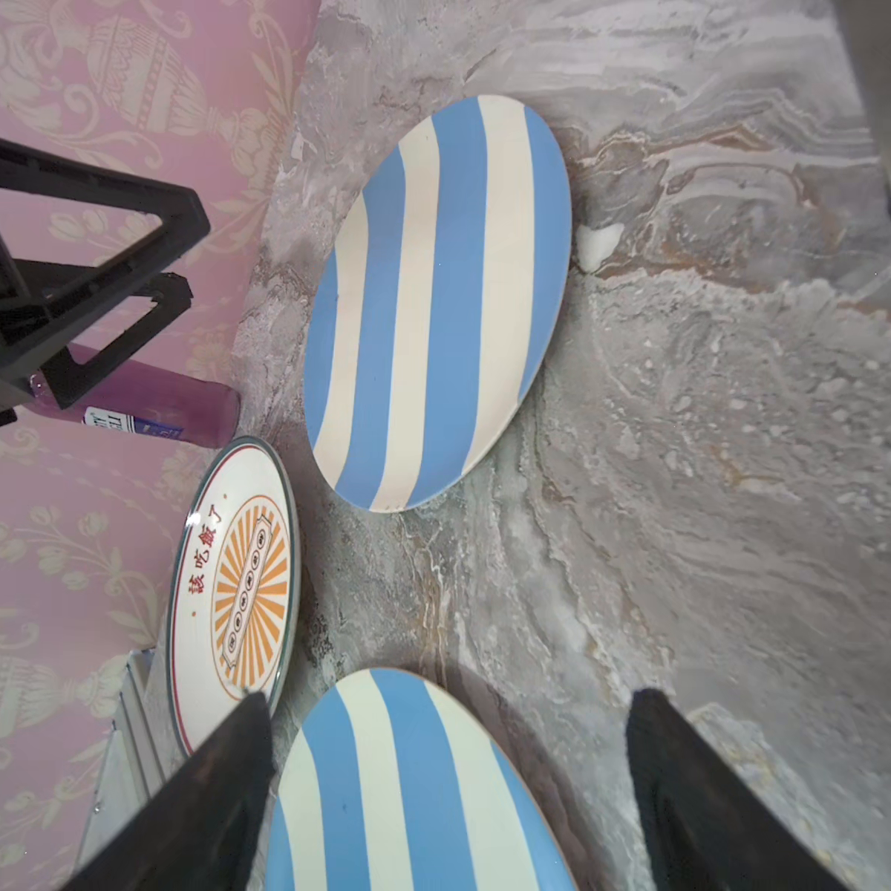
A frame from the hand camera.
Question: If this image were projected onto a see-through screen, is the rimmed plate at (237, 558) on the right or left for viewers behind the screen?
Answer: right

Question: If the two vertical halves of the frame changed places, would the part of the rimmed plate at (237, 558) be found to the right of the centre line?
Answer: yes

